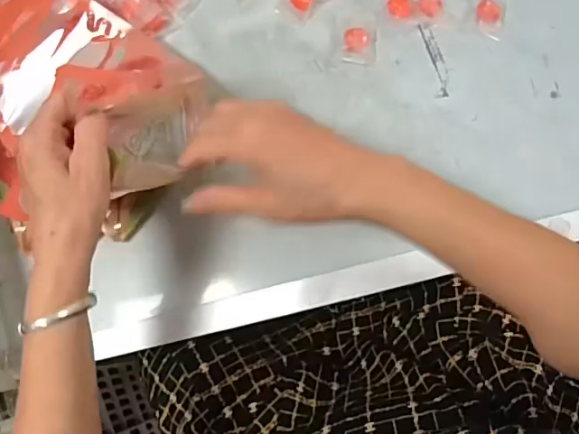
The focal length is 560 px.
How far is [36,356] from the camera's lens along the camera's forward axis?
30.6 cm

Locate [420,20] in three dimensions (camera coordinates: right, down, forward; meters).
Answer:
(0.117, -0.175, 0.460)

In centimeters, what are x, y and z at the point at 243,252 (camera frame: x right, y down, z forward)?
(-3.8, 2.9, 45.9)

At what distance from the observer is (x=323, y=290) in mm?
433

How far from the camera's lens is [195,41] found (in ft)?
1.60

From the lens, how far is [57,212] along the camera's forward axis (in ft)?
1.01

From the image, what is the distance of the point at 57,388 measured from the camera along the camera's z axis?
0.988 ft

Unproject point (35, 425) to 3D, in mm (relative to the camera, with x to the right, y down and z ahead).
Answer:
(-155, 125, 295)

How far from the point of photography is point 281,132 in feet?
1.03

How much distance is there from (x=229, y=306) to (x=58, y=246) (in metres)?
0.17

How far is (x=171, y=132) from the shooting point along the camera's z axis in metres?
0.42

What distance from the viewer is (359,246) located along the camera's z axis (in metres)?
0.47

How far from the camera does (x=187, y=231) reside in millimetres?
460
